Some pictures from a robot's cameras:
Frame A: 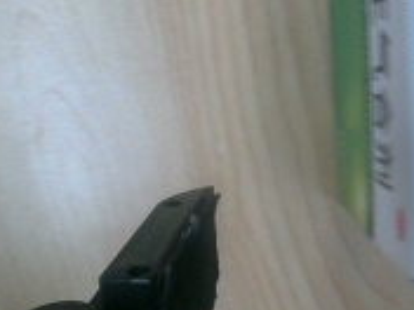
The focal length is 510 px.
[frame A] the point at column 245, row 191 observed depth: 224 mm
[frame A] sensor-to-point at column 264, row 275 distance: 230 mm
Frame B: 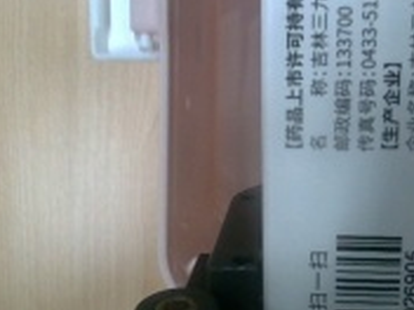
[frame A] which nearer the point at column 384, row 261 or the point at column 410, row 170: the point at column 410, row 170
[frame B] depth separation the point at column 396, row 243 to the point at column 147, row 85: 223 mm
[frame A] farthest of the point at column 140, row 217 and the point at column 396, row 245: the point at column 140, row 217
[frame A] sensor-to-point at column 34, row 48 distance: 217 mm
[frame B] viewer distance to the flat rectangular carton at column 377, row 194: 66 mm
